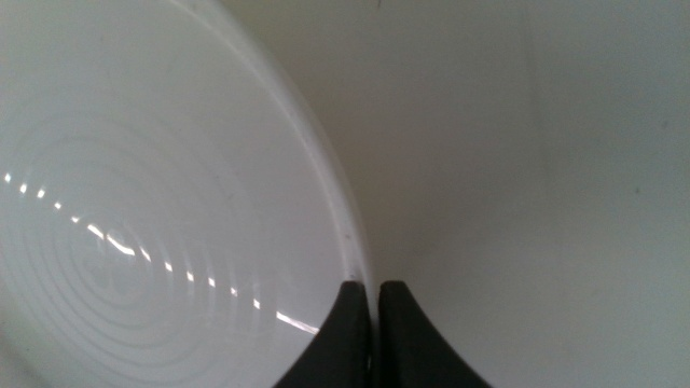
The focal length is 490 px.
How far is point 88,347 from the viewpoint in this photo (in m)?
0.157

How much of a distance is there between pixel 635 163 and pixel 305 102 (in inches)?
3.12

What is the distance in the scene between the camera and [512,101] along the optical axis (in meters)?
0.114

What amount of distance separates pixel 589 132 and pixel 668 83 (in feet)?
0.060

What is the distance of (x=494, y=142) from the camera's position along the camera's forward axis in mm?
117

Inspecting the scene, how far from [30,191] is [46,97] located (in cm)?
3.0

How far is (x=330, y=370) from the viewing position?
7.8 centimetres

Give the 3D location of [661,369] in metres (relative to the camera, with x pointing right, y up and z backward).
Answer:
(0.080, -0.043, -0.121)

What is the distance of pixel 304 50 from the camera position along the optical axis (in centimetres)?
12.2

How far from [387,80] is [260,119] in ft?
0.110

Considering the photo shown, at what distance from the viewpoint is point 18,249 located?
0.153 metres

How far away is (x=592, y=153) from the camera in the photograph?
0.369 ft

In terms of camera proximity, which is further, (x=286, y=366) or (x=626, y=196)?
(x=286, y=366)

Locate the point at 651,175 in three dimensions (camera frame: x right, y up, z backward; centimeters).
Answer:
(7.1, 0.5, -11.1)

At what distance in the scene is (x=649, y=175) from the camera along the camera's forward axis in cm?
11.1

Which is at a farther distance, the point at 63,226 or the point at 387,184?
the point at 63,226

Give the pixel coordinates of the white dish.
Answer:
(151, 205)
